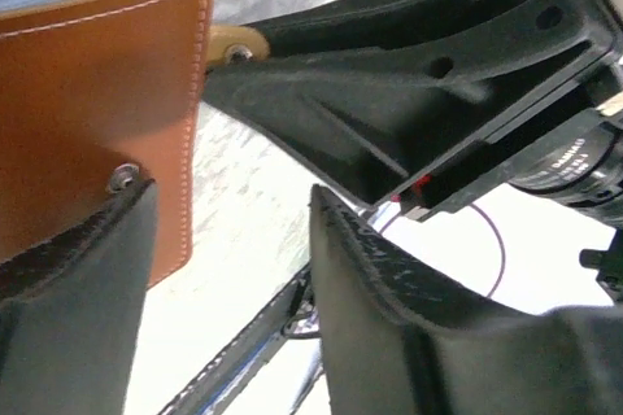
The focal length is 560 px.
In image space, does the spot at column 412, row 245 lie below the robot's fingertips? yes
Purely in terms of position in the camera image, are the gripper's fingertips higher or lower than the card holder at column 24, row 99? lower
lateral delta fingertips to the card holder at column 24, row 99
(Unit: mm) 41 left
